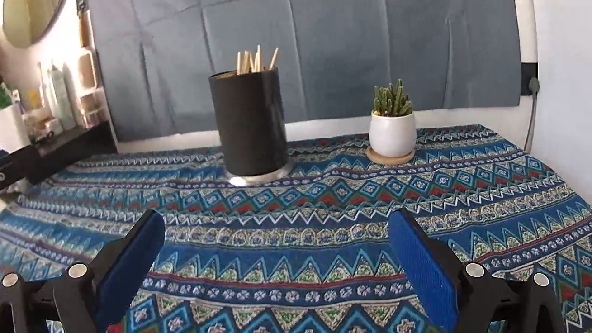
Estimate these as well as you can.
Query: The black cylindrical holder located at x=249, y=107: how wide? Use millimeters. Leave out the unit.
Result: 100
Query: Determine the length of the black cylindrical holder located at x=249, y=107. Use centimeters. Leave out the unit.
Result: 15.1
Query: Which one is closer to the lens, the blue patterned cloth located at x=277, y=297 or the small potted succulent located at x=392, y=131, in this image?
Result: blue patterned cloth
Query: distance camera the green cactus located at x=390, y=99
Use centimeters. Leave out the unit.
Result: 40.1
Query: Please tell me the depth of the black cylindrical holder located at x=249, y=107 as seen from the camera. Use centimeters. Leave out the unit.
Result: 39.0
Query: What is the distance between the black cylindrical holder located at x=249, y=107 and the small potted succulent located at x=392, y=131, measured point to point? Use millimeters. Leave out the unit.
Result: 214
